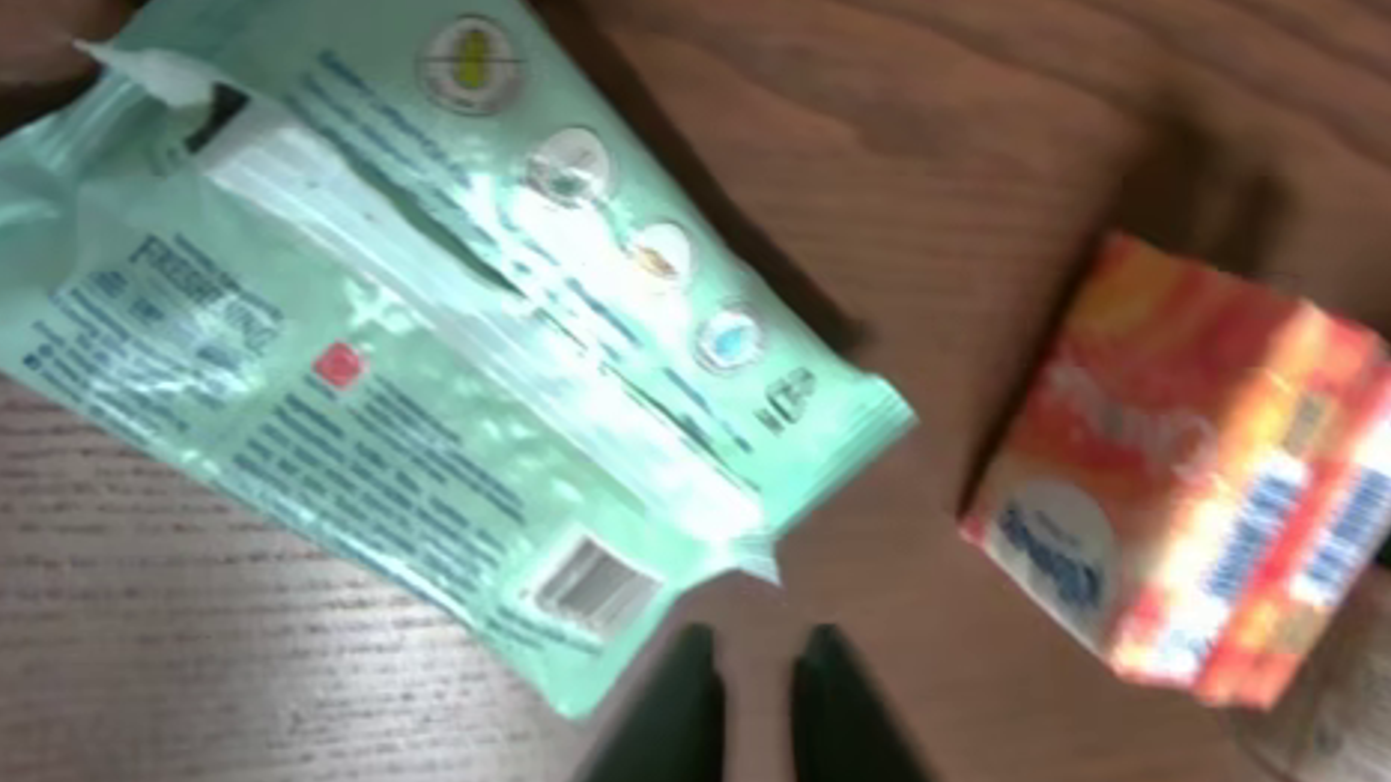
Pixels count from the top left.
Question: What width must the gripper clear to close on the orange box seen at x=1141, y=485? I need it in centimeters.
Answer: 5.2 cm.

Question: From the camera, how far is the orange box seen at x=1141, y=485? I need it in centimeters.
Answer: 17.8 cm.

